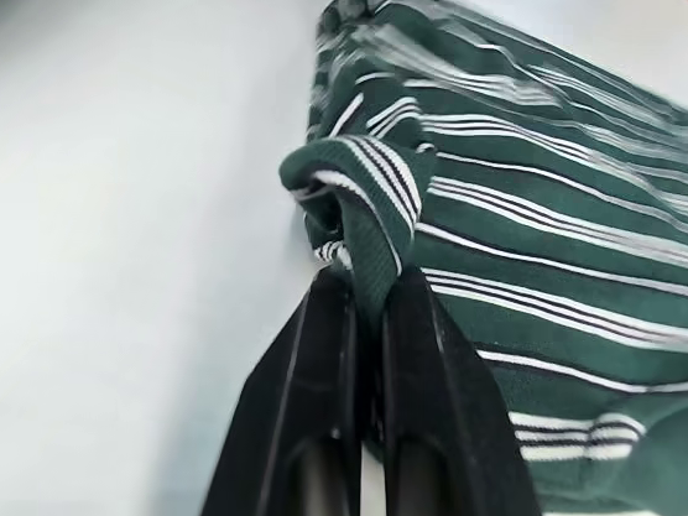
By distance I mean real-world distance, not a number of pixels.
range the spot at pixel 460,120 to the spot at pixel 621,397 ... 15 cm
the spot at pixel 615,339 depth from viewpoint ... 15 cm
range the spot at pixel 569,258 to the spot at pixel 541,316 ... 4 cm
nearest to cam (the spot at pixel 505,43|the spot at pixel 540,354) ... the spot at pixel 540,354
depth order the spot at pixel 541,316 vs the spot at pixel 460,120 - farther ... the spot at pixel 460,120
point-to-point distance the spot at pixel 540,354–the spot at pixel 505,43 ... 23 cm
